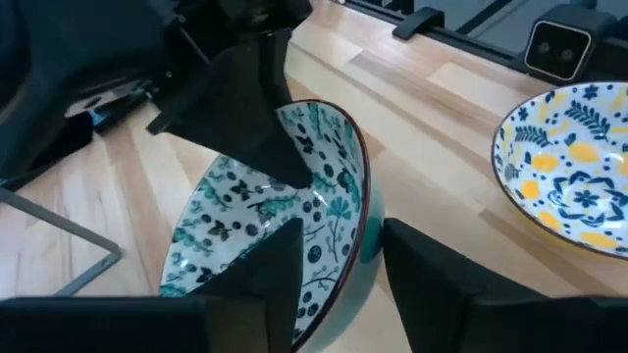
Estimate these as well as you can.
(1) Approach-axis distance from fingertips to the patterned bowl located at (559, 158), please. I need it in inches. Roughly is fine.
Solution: 5
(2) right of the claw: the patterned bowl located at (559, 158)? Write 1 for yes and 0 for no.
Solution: 1
